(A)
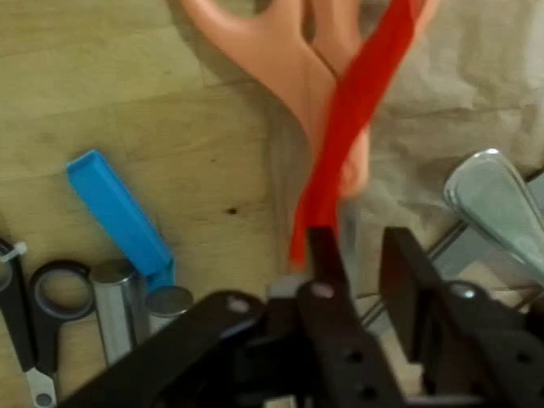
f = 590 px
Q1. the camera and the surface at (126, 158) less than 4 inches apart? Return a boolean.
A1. False

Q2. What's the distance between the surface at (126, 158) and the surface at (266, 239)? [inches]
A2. About 2.5 inches, straight-line.

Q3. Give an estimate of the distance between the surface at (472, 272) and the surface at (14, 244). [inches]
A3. It comes to 7.5 inches.

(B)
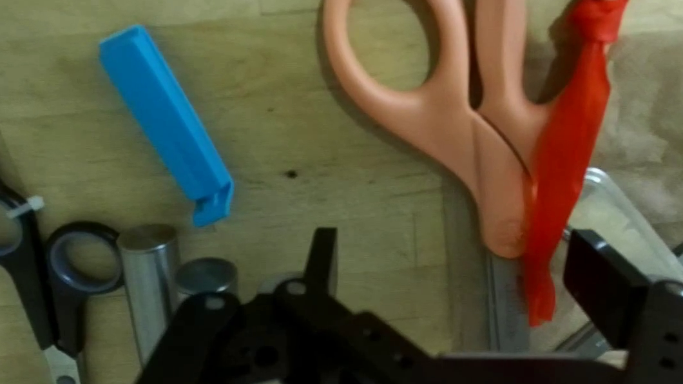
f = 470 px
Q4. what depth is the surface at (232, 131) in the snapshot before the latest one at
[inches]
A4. The camera is 8.7 inches from the surface at (232, 131) in the snapshot before the latest one.

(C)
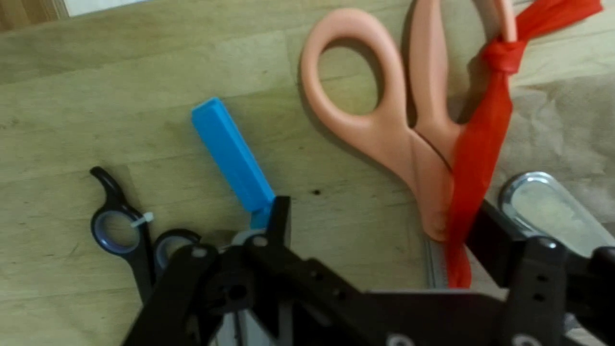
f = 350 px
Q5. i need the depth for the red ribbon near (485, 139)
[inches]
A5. 5.6 inches from the camera.

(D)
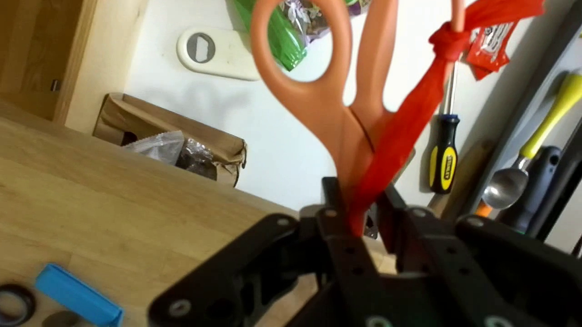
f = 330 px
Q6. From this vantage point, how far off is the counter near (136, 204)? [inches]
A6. Maybe 8.1 inches.

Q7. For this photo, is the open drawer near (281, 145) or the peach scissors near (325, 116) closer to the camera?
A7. The peach scissors is closer to the camera.

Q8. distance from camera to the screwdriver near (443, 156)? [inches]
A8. Estimated at 15.3 inches.

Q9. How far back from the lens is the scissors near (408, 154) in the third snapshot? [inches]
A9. Maybe 6.1 inches.

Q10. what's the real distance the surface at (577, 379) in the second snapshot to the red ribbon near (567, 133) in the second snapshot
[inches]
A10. About 3.1 inches apart.

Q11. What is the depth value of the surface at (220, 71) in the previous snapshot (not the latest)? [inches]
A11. It's roughly 6.1 inches from the lens.

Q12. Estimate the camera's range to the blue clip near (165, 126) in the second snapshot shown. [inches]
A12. I'd say 5.7 inches.

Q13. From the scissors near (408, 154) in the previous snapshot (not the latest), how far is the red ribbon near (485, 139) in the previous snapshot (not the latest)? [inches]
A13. Around 1.2 inches.

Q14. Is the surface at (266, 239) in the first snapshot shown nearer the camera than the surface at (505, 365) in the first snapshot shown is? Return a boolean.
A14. False

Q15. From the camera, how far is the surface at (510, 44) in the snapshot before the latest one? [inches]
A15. 5.4 inches or so.

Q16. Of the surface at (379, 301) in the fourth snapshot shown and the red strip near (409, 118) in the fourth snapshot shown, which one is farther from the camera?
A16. The red strip near (409, 118) in the fourth snapshot shown is the more distant one.

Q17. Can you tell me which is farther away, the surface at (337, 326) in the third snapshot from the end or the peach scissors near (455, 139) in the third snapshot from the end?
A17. The peach scissors near (455, 139) in the third snapshot from the end is the farther one.

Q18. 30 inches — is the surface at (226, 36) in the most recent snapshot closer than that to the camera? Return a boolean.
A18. True

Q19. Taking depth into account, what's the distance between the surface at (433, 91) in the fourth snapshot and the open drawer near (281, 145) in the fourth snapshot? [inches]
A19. Best guess: 11.2 inches.

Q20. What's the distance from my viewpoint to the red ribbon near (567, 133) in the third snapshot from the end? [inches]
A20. It's about 5.5 inches away.

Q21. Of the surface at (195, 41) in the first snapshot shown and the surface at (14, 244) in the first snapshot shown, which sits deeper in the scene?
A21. Looks like the surface at (14, 244) in the first snapshot shown.

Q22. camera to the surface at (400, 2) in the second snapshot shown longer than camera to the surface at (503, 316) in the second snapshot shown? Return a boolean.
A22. False

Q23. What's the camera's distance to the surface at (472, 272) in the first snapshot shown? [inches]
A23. That's 9.9 inches.

